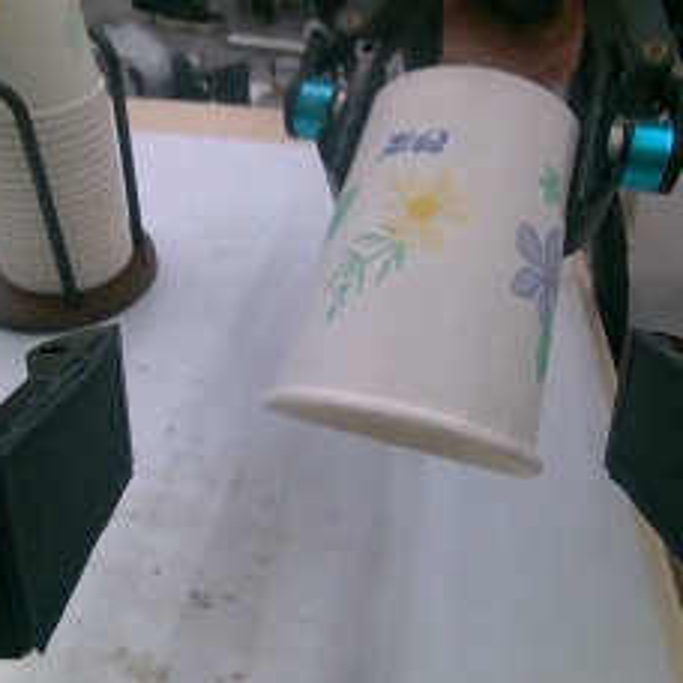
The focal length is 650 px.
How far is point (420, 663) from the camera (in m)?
0.218
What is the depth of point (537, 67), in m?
0.192
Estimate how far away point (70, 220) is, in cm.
32.0
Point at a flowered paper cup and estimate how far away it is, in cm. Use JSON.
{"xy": [420, 354], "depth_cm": 12.3}
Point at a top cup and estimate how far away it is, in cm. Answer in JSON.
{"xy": [19, 40], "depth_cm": 26.6}
